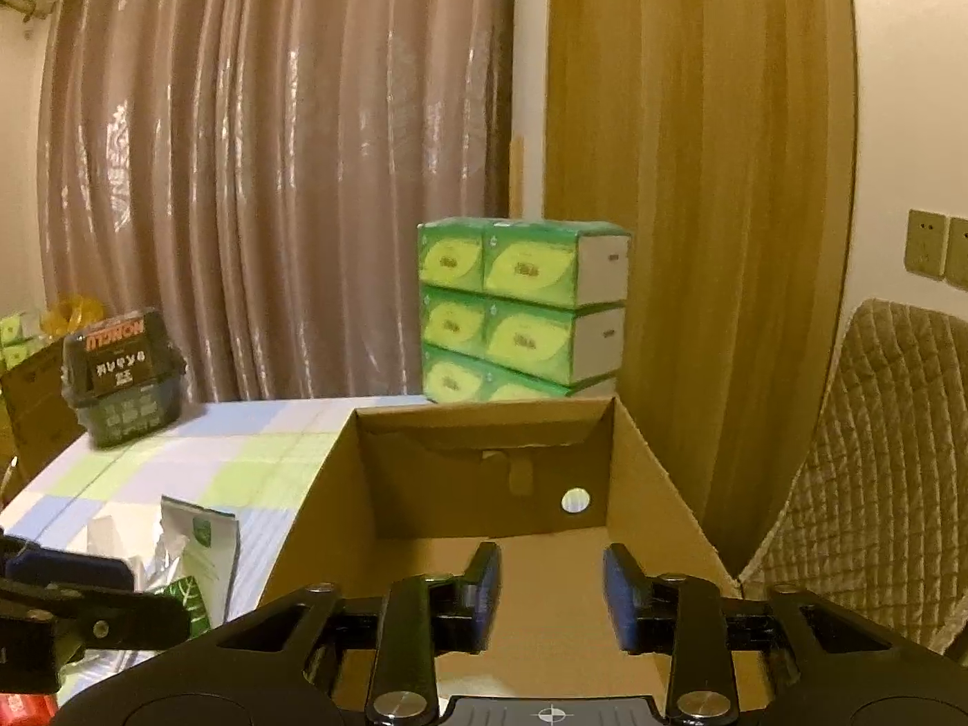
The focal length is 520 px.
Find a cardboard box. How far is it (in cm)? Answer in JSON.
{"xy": [554, 344], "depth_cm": 52.6}
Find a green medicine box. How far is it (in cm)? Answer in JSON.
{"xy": [550, 263], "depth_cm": 49.7}
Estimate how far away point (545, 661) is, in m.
0.328
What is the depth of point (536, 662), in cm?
32.6
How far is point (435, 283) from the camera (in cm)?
62.7
